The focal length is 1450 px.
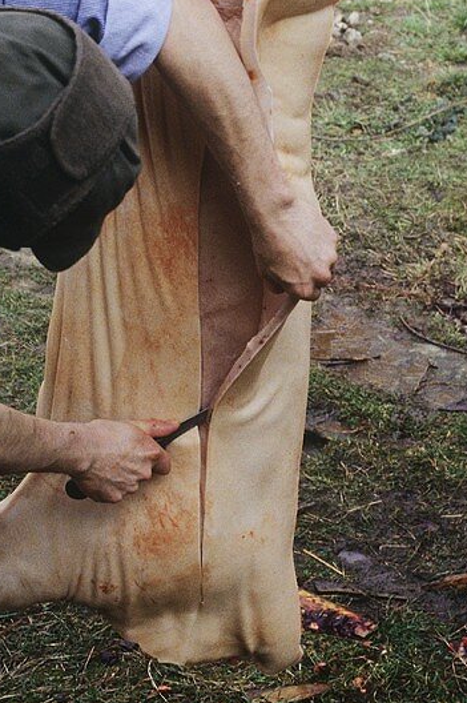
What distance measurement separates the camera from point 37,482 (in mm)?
2716

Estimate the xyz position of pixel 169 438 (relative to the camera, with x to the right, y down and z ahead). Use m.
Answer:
(-0.12, 0.16, 2.65)

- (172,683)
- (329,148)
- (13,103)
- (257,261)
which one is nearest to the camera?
(13,103)

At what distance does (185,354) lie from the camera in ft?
8.66

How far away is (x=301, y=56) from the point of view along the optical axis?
2.61m

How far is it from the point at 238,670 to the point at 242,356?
107cm

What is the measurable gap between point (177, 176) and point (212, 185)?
0.07 metres

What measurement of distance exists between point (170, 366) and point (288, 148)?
0.45 metres

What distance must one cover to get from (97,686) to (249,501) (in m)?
0.83

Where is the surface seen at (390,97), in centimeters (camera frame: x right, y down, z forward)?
(80, -128, 728)

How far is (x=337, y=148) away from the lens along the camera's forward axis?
6.65 metres

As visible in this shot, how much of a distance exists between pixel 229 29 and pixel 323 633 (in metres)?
1.62

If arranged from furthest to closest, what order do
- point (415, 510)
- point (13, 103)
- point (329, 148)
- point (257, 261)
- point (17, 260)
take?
point (329, 148) > point (17, 260) > point (415, 510) > point (257, 261) > point (13, 103)

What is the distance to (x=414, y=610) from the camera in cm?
362

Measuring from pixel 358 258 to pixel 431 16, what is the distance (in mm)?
3379

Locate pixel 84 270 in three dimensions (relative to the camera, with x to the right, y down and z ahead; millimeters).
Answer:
(-271, -146, 2622)

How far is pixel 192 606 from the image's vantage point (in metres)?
2.78

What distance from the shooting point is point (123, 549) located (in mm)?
2705

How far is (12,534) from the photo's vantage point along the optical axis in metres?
2.75

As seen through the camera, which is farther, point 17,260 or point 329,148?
point 329,148

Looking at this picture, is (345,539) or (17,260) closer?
(345,539)

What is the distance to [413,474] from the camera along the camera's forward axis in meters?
4.19
